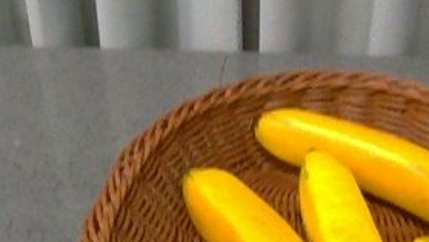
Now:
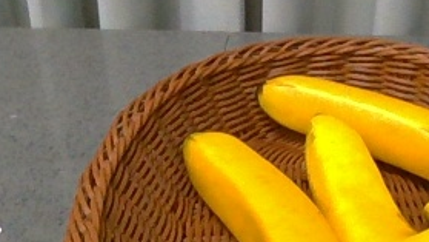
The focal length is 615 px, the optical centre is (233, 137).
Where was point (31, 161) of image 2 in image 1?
[35, 190]
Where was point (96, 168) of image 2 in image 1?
[99, 211]
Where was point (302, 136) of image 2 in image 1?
[296, 169]
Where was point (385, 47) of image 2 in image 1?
[377, 80]
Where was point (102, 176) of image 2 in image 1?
[105, 219]
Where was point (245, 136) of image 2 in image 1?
[241, 167]
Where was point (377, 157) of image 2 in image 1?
[368, 193]
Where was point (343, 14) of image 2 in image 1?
[339, 31]
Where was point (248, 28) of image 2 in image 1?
[245, 46]
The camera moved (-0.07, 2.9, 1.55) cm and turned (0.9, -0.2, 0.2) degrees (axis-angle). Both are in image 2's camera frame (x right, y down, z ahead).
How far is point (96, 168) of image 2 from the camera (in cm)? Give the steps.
Same point in image 1: (99, 211)
Lens distortion: small
Corrected for the turn = (99, 211) rotated by (-0.9, 0.2, -0.2) degrees = (101, 221)
Parallax in y = 221 - 168 = 53 px
Pixels from centre = 221 - 137 = 84 px
Depth = (focal length * move down - pixels from centre * move ahead) / parallax = (615 * 2.9 - 84 * 1.55) / 53 = (1783.5 - 130.2) / 53 = 1653.3 / 53 = 31.2 cm
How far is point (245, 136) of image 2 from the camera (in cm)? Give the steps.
Same point in image 1: (241, 167)
Lens distortion: small
Corrected for the turn = (241, 167) rotated by (-0.9, 0.2, -0.2) degrees = (243, 177)
Parallax in y = 177 - 136 = 41 px
Pixels from centre = 177 - 137 = 40 px
Depth = (focal length * move down - pixels from centre * move ahead) / parallax = (615 * 2.9 - 40 * 1.55) / 41 = (1783.5 - 62) / 41 = 1721.5 / 41 = 42.0 cm
